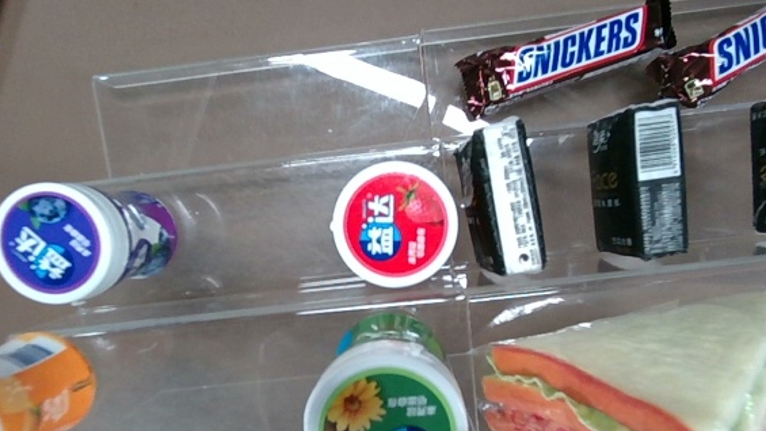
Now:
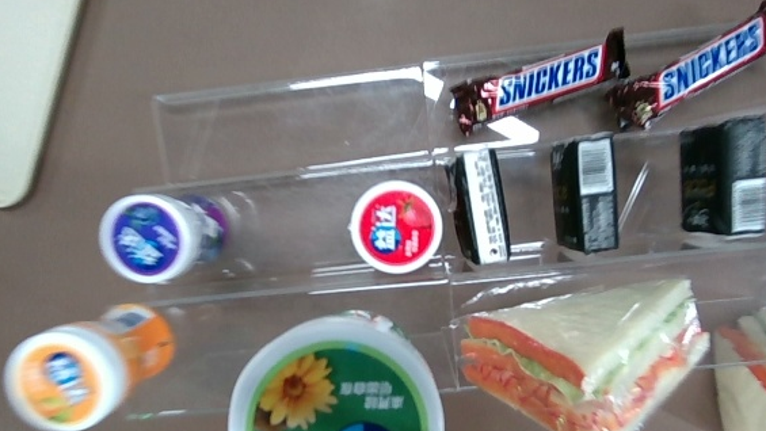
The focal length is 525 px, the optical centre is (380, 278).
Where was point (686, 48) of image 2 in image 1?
[740, 15]
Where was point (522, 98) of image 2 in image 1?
[546, 72]
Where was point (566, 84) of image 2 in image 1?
[599, 55]
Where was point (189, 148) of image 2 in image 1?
[138, 139]
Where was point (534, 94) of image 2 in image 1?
[561, 67]
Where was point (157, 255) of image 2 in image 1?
[64, 265]
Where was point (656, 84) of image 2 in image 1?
[710, 54]
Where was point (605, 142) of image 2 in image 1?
[670, 112]
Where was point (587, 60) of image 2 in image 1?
[625, 25]
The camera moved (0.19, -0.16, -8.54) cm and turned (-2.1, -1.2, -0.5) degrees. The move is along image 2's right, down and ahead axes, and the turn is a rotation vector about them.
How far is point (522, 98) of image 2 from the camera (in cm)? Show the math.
Match in image 1: (546, 72)
Lens distortion: small
Without the rotation = (546, 72) rotated by (2.1, 1.2, 0.5) degrees = (563, 49)
Disparity in y = 49 − 98 = -49 px
Pixels from centre = 49 − 278 = -229 px
Depth = (focal length × move down − pixels from centre × move ahead) ÷ disparity = (525 × (-0.16) − (-229) × (-8.54)) ÷ (-49) = (-84 − 1955.66) ÷ (-49) = -2039.66 ÷ (-49) = 41.6 cm
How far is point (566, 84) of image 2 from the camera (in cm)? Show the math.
Match in image 1: (599, 55)
Lens distortion: small
Without the rotation = (599, 55) rotated by (2.1, 1.2, 0.5) degrees = (618, 32)
Disparity in x = 618 − 566 = 52 px
Pixels from centre = 618 − 380 = 238 px
Depth = (focal length × move right − pixels from centre × move ahead) ÷ disparity = (525 × 0.19 − 238 × (-8.54)) ÷ 52 = (99.75 − (-2032.52)) ÷ 52 = 2132.27 ÷ 52 = 41.0 cm
